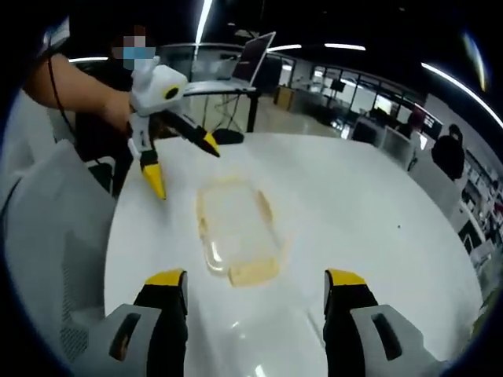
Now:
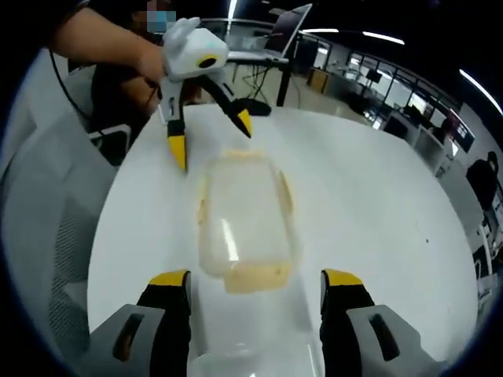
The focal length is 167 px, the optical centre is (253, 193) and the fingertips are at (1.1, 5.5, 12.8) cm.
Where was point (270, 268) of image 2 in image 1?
[264, 262]
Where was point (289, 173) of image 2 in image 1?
[266, 191]
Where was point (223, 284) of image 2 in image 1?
[229, 280]
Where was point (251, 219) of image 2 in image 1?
[241, 229]
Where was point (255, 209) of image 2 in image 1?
[243, 221]
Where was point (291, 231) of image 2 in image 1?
[274, 235]
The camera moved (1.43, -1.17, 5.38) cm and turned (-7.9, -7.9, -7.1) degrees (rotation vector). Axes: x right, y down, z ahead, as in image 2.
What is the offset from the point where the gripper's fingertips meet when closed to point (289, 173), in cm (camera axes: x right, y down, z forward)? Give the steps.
In image 1: (266, 191)
Lens distortion: small
Without the rotation = (266, 191) rotated by (7.9, 7.9, 7.1) degrees = (291, 171)
Parallax in x = 291 − 289 = 2 px, too small to triangulate
Depth by eye ≈ 26.3 cm
Right of the camera = (x − centre x) × depth / focal length = (289 − 253) × 26.3 / 167 = 5.7 cm
Down from the camera = (y − centre y) × depth / focal length = (173 − 193) × 26.3 / 167 = -3.1 cm
From the fingertips = (right, down, depth) − fingertips = (5.7, -3.1, 26.3) − (1.1, 5.5, 12.8) = (4.6, -8.6, 13.5) cm
Between the fingers? no
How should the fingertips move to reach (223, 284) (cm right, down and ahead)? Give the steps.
In image 1: (229, 280)
Lens distortion: significant, but it mostly cancels in the depth
Without the rotation = (229, 280) rotated by (7.9, 7.9, 7.1) degrees = (244, 250)
Parallax in y = 250 − 284 = -34 px
Pixels from centre = 250 − 193 = 57 px
Depth = (focal length × move down − pixels from centre × move ahead) / parallax = (167 × (-1.17) − 57 × 5.38) / (-34) = (-195.39 − 306.66) / (-34) = -502.05 / (-34) = 14.8 cm
Right of the camera ≈ -3.1 cm
Down from the camera ≈ 9.2 cm
From the fingertips = (right, down, depth) − fingertips = (-3.1, 9.2, 14.8) − (1.1, 5.5, 12.8) = (-4.2, 3.7, 2.0) cm
Between the fingers? no
